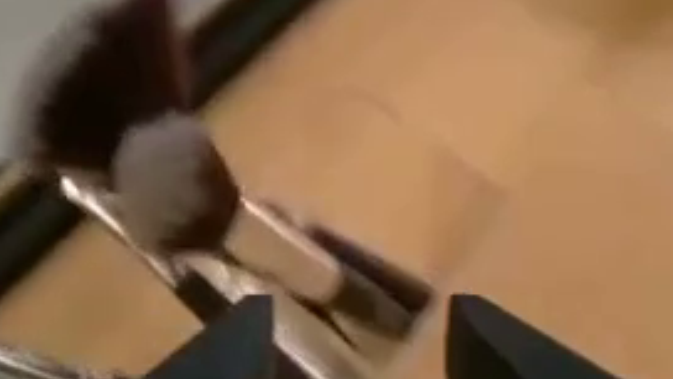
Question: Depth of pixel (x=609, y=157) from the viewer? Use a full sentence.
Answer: Measured from the camera, pixel (x=609, y=157) is 30.3 cm away.

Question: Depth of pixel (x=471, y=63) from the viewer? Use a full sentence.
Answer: Measured from the camera, pixel (x=471, y=63) is 32.1 cm away.

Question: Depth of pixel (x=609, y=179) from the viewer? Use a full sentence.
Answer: Measured from the camera, pixel (x=609, y=179) is 29.8 cm away.

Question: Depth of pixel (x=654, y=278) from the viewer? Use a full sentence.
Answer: Measured from the camera, pixel (x=654, y=278) is 28.0 cm away.

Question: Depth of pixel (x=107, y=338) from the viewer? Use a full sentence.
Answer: Measured from the camera, pixel (x=107, y=338) is 25.3 cm away.

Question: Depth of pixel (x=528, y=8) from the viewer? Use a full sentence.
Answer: Measured from the camera, pixel (x=528, y=8) is 33.7 cm away.

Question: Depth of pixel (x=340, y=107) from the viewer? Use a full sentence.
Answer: Pixel (x=340, y=107) has a depth from the camera of 30.7 cm.

